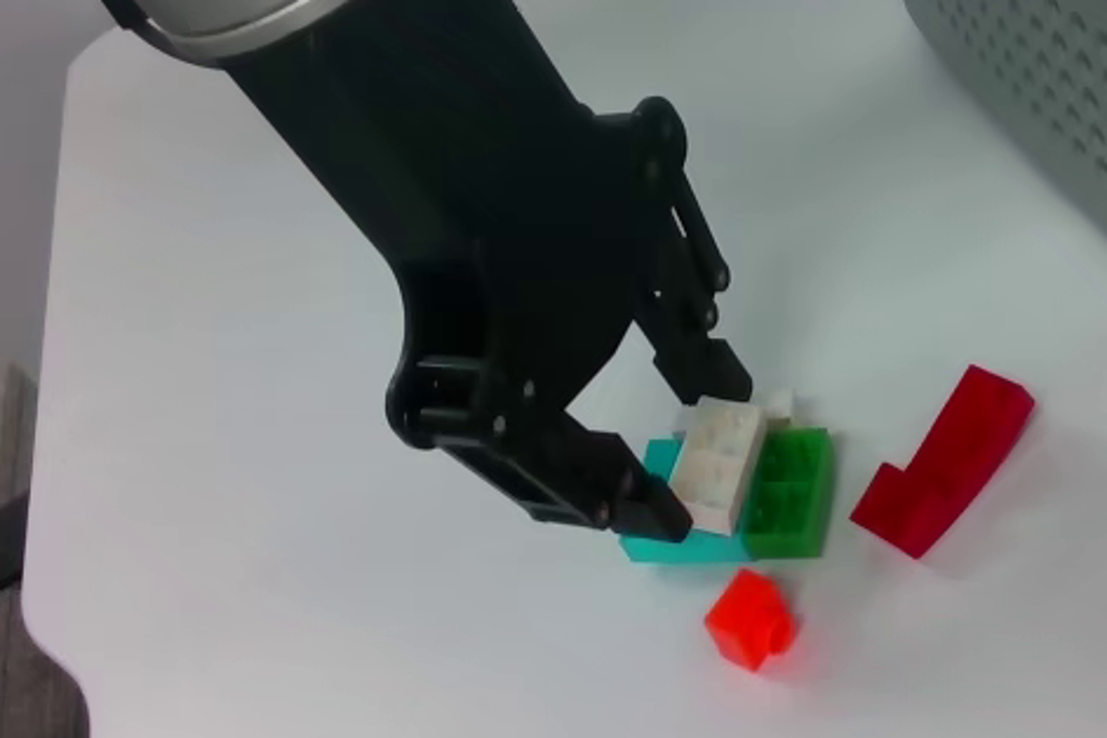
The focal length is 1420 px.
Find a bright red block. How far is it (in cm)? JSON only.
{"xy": [915, 504], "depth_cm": 31.8}
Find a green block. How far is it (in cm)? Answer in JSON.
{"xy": [786, 520], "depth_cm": 33.1}
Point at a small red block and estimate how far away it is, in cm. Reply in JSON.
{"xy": [748, 621], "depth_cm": 30.8}
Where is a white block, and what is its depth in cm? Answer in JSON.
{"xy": [722, 445], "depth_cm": 34.0}
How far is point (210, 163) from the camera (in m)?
0.571
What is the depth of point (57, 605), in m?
0.421
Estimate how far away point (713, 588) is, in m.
0.337
